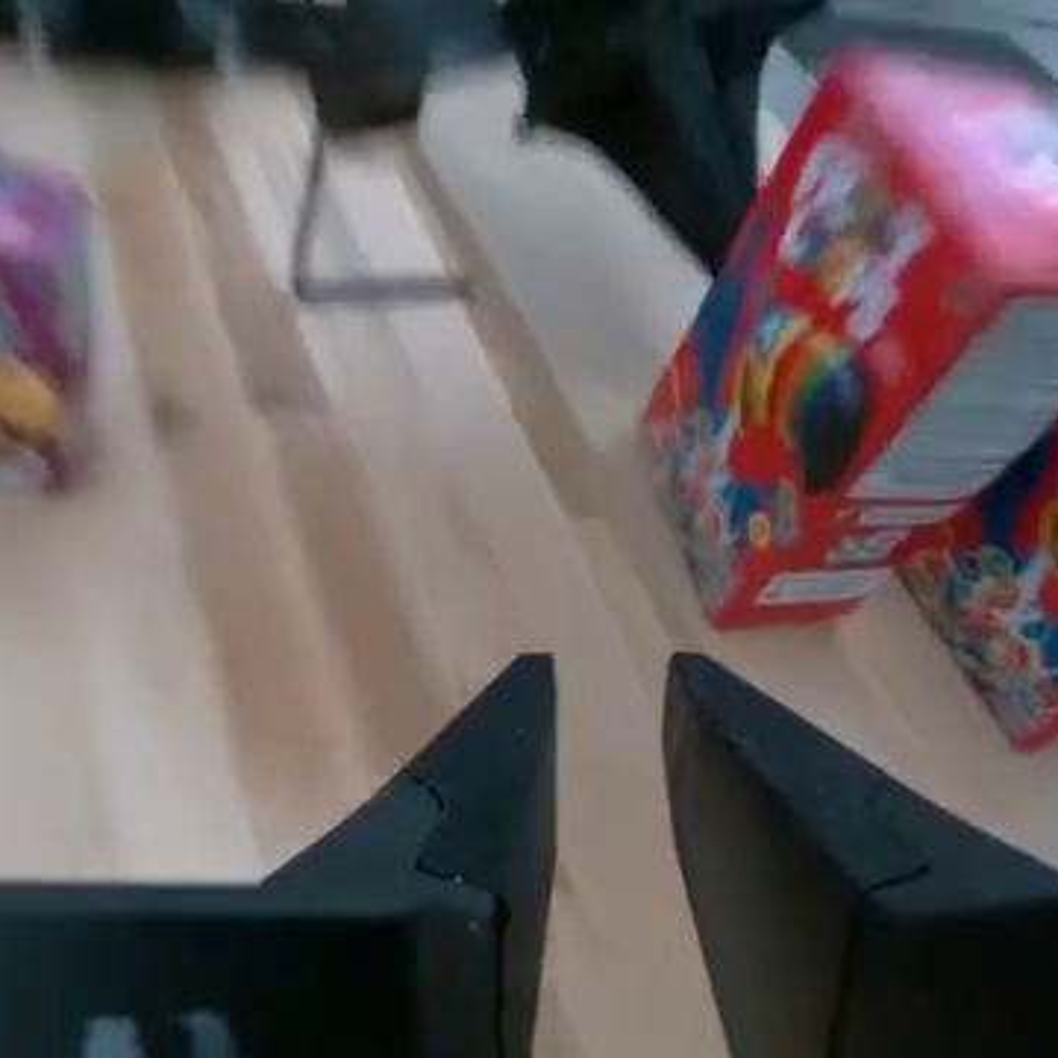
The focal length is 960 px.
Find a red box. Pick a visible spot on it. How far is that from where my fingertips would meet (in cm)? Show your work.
Where the fingertips would meet: pixel (615, 700), depth ≈ 10.9 cm
Red box: pixel (938, 283), depth ≈ 18.5 cm
Forward = object depth − fingertip depth = 18.5 − 10.9 = 7.6 cm
Right of the fingertips ≈ 7.0 cm
Down from the fingertips ≈ -6.8 cm
Straight-line distance = √(forward² + right² + down²) = √(7.6² + 7.0² + (-6.8)²) = 12.4 cm
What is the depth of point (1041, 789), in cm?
25.6
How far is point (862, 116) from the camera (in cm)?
20.4
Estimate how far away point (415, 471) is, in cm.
45.2
